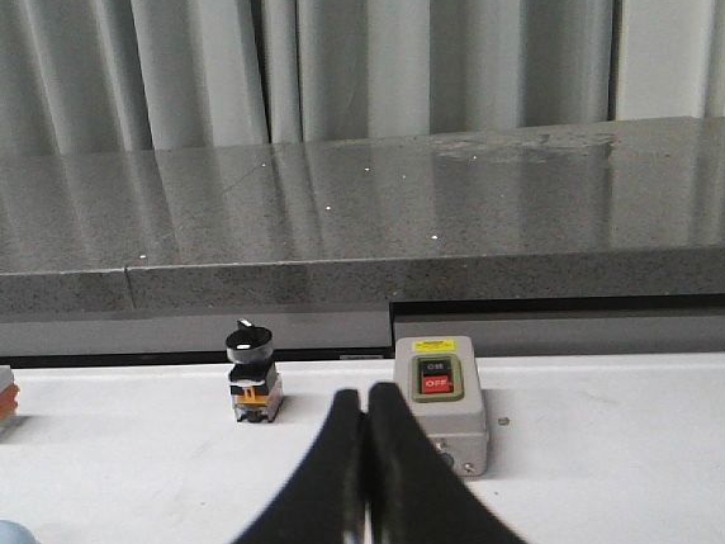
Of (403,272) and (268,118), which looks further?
(268,118)

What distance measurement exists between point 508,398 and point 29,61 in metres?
1.127

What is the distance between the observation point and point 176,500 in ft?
1.325

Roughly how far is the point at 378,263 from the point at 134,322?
22.9 cm

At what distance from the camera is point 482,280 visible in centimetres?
50.4

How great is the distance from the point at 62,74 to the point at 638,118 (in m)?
1.026

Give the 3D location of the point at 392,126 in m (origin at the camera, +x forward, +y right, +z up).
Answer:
(1.151, 0.055, 0.270)

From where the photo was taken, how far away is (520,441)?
0.429 metres

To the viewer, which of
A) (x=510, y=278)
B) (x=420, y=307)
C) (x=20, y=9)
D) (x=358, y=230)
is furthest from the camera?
(x=20, y=9)

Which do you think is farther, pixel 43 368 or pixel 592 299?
pixel 43 368

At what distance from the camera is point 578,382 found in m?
0.492

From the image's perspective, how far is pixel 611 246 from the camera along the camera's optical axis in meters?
0.494

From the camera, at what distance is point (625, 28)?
1.016 meters

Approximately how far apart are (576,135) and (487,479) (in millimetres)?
716

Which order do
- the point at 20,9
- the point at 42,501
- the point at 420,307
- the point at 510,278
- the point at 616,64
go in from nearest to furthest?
the point at 42,501 < the point at 510,278 < the point at 420,307 < the point at 616,64 < the point at 20,9

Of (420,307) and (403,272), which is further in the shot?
(420,307)

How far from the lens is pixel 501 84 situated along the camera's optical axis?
3.625 feet

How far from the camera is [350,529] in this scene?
0.230 ft

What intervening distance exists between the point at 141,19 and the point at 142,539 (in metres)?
0.946

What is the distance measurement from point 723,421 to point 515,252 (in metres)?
0.183

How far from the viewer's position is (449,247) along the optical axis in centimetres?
52.3

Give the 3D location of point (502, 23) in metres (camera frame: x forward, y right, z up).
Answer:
(1.060, 0.238, 0.422)

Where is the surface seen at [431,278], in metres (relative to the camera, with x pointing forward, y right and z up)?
(0.508, 0.056, -0.005)
